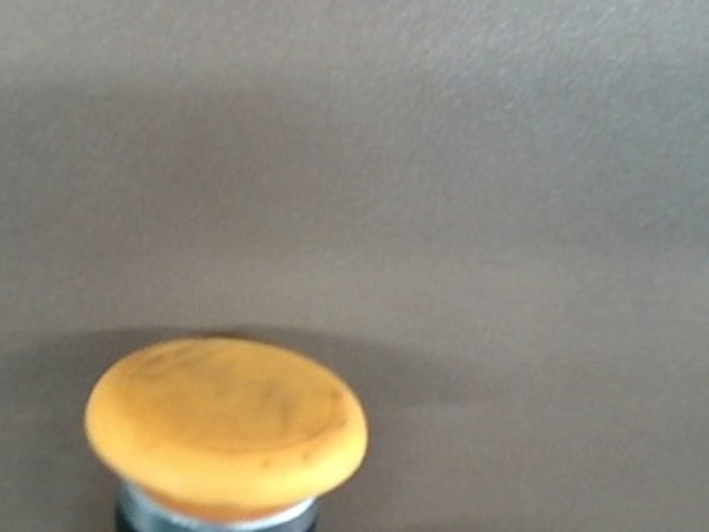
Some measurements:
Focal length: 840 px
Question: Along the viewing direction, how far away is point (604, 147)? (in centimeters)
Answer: 14.0 centimeters

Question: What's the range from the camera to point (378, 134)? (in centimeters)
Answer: 13.5 centimeters

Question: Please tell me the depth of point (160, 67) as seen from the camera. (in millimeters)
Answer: 128 millimeters

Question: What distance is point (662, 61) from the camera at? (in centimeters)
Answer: 13.8 centimeters

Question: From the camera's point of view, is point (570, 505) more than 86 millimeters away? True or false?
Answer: true

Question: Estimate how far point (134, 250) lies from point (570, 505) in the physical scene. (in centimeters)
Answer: 9.1 centimeters

